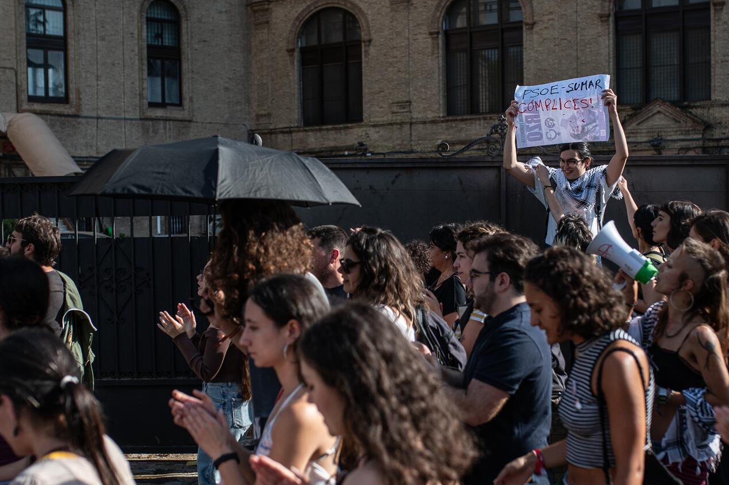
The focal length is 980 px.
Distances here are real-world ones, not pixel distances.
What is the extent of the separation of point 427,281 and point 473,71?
1992 centimetres

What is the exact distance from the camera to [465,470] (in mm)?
2782

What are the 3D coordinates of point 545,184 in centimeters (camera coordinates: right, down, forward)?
(166, -53, 894)

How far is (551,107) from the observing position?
34.8 ft

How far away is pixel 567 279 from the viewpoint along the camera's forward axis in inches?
145

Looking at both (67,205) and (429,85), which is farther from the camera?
(429,85)

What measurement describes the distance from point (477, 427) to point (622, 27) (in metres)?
23.0

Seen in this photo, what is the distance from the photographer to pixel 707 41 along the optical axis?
24.4m

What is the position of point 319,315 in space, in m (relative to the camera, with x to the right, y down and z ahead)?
(-0.16, 0.26, 3.53)

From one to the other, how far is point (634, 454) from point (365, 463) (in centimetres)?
126

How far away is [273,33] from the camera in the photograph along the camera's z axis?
30.7m

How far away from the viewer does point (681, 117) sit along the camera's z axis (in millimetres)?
24200

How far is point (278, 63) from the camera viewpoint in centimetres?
3069

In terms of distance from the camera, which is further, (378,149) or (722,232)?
(378,149)

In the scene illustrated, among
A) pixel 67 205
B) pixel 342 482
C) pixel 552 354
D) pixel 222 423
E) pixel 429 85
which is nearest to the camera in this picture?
pixel 342 482

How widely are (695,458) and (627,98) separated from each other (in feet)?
72.8

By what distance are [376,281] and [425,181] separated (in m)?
5.68

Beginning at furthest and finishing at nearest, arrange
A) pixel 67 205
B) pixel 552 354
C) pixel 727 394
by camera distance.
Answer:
pixel 67 205
pixel 552 354
pixel 727 394

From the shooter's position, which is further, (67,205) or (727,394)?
(67,205)

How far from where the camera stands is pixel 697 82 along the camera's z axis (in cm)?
2458

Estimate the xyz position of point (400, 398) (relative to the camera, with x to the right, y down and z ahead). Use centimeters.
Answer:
(10, 43, 268)

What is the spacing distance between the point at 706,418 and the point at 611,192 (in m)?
4.37

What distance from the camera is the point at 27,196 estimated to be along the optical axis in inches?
364
